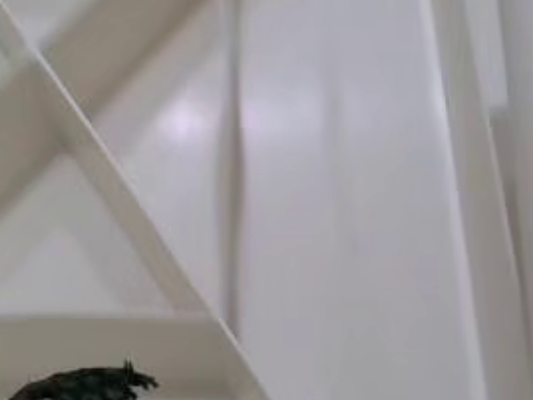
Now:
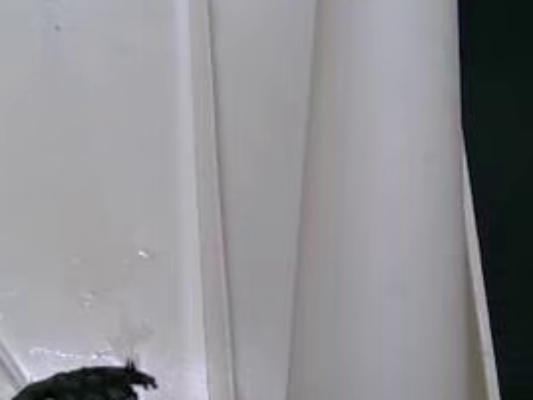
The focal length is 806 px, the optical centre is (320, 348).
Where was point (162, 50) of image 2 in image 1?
[442, 266]
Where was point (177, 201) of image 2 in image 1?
[468, 395]
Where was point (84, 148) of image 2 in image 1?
[381, 349]
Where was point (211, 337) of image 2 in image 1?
out of view
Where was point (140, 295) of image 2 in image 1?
out of view
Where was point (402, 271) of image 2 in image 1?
out of view
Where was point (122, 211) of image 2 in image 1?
out of view
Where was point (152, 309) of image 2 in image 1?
out of view
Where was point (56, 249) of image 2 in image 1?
out of view
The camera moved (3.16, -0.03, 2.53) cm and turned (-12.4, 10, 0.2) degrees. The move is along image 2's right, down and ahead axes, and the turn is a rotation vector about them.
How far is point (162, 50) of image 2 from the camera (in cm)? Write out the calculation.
In image 1: (442, 266)
Lens distortion: small
Without the rotation = (442, 266) rotated by (12.4, -10, -0.2) degrees = (302, 84)
Disparity in x = 302 - 162 = 140 px
Pixels from centre = 302 - 320 = -18 px
Depth = (focal length * move right - pixels from centre * move ahead) / disparity = (806 * 3.16 - (-18) * 2.53) / 140 = (2546.96 - (-45.54)) / 140 = 2592.5 / 140 = 18.5 cm
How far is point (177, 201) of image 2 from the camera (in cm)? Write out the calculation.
In image 1: (468, 395)
Lens distortion: small
Without the rotation = (468, 395) rotated by (12.4, -10, -0.2) degrees = (326, 219)
Disparity in x = 326 - 177 = 149 px
Pixels from centre = 326 - 320 = 6 px
Depth = (focal length * move right - pixels from centre * move ahead) / disparity = (806 * 3.16 - 6 * 2.53) / 149 = (2546.96 - 15.18) / 149 = 2531.78 / 149 = 17.0 cm
